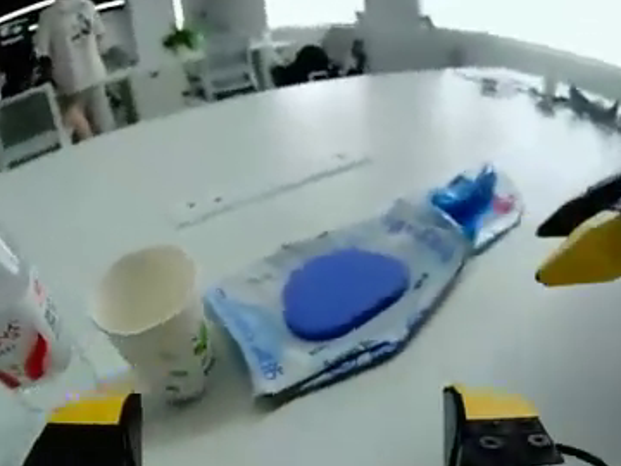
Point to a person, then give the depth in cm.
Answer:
(71, 49), 175.1 cm

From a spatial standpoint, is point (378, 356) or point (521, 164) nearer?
point (378, 356)

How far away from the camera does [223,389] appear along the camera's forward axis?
8.58 inches

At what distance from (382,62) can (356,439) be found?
1436 mm

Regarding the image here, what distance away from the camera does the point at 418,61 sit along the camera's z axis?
145.6 cm

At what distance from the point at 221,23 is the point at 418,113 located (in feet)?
16.58

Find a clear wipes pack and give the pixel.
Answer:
[335,294]

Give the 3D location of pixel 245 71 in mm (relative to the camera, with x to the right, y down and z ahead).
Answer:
(-567, -1471, 3076)

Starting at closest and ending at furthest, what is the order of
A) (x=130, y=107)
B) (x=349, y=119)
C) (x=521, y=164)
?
1. (x=521, y=164)
2. (x=349, y=119)
3. (x=130, y=107)

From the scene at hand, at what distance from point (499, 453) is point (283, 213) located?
1.157 feet

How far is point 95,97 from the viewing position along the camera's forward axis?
2.09m

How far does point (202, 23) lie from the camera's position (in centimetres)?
500.0

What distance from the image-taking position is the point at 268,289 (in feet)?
0.92

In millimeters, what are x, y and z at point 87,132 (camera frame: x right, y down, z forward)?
(-1462, -680, 2033)

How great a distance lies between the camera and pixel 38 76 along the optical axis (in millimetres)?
1737

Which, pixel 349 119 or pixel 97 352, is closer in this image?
pixel 97 352

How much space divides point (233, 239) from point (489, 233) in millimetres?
261

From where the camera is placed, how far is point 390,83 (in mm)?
1040

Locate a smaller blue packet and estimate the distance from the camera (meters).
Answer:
[478, 197], 0.371 meters

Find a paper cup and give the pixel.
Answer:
(156, 318)

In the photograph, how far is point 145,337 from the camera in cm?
16.1
